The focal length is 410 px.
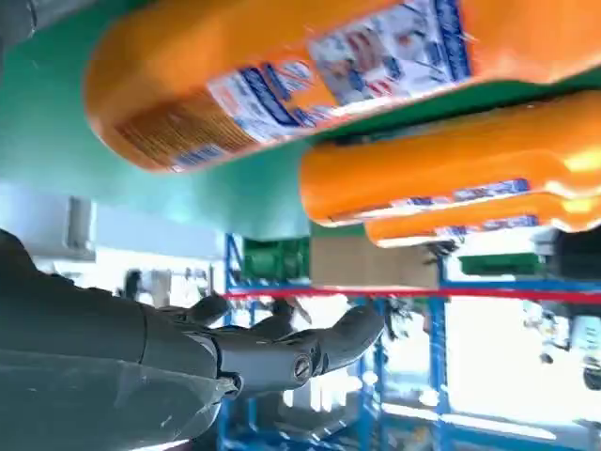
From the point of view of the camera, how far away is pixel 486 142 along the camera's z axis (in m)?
0.287

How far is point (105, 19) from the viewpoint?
216mm

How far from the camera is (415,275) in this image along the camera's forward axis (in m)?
0.820

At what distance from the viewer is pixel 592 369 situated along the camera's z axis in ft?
10.318

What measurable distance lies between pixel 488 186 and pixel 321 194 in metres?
0.128

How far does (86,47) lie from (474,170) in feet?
0.882

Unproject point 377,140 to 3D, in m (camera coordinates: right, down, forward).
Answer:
(0.062, -0.069, 0.335)

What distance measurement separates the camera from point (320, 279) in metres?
0.879

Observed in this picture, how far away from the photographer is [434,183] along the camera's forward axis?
312 mm

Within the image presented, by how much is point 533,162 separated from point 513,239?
0.699 metres

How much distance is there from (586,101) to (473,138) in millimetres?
67

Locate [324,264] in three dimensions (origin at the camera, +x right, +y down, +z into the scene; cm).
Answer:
(4.9, 8.3, 87.4)

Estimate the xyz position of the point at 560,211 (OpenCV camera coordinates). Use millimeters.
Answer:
(244, -13, 400)

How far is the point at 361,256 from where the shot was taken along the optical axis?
2.713 ft

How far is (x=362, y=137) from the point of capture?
0.345 meters

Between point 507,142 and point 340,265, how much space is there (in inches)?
23.24

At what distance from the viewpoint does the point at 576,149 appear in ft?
0.874
